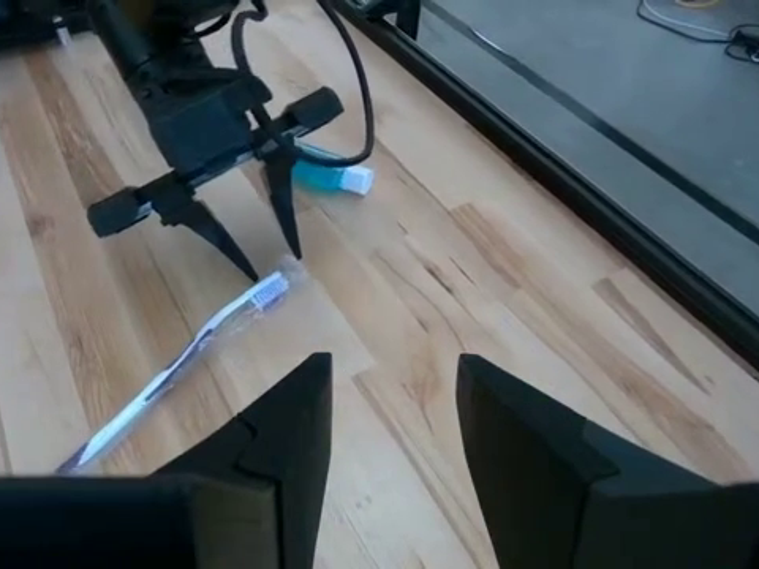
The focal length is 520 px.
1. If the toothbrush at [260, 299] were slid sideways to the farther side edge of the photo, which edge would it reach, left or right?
right
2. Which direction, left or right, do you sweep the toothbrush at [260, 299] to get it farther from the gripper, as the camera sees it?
left
